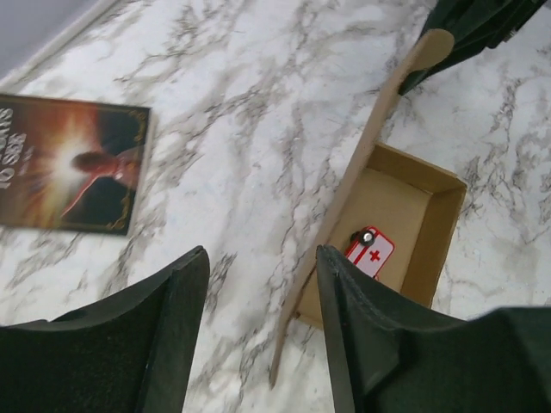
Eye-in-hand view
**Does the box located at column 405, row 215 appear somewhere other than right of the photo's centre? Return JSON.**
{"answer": "no"}

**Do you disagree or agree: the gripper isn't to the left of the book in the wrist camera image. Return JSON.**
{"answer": "agree"}

